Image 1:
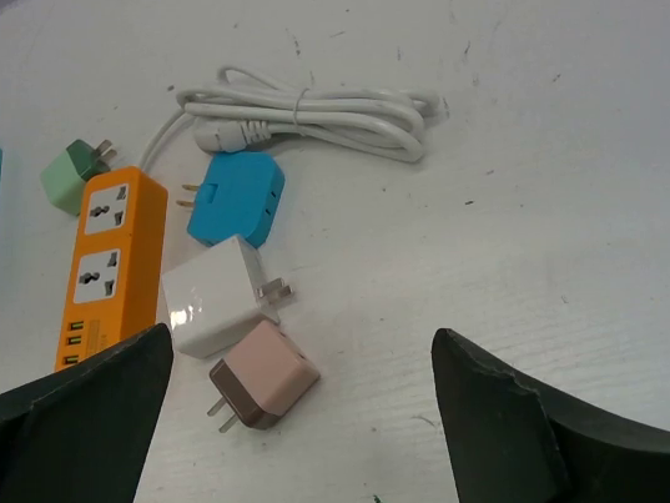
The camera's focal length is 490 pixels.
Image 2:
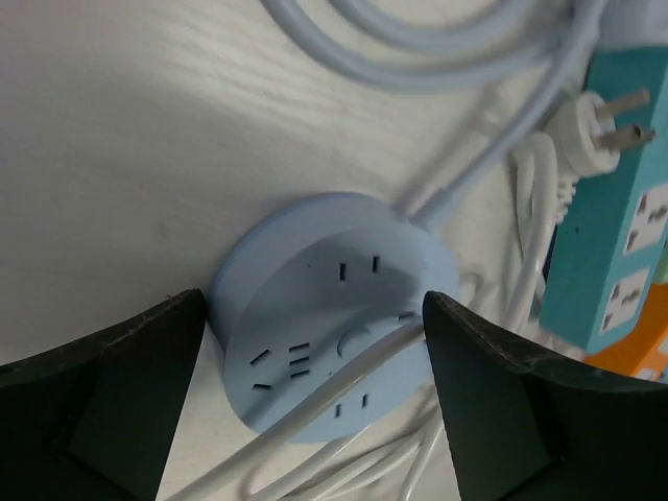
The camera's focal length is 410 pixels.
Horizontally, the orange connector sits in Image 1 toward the left.
